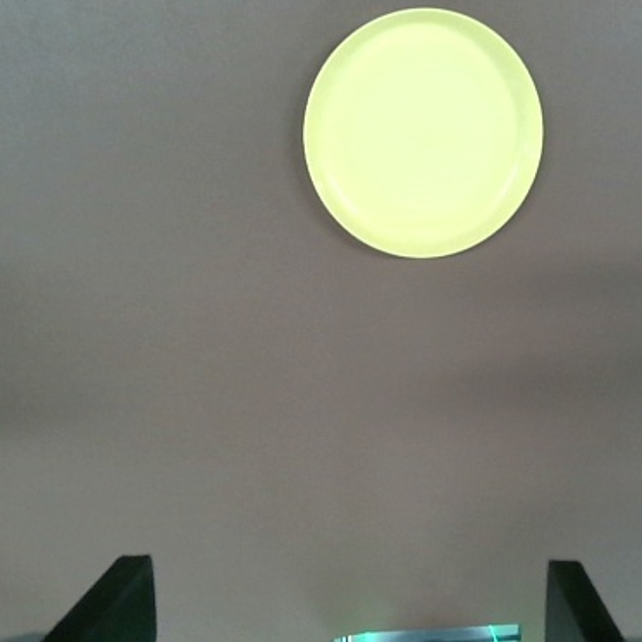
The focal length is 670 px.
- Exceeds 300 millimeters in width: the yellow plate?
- No
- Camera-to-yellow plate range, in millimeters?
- 522 millimeters
